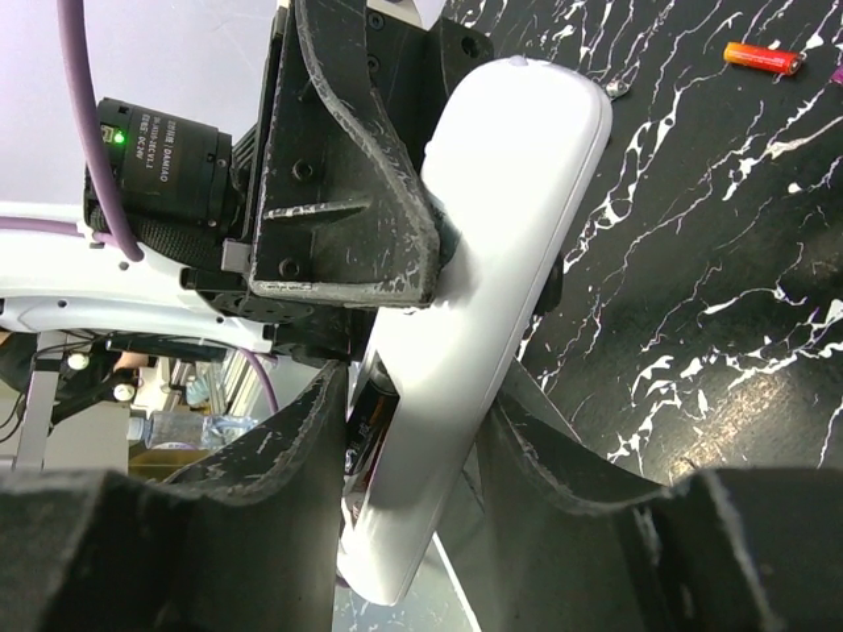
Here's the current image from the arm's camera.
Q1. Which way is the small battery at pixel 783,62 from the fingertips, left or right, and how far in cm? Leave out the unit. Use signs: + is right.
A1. +20.0

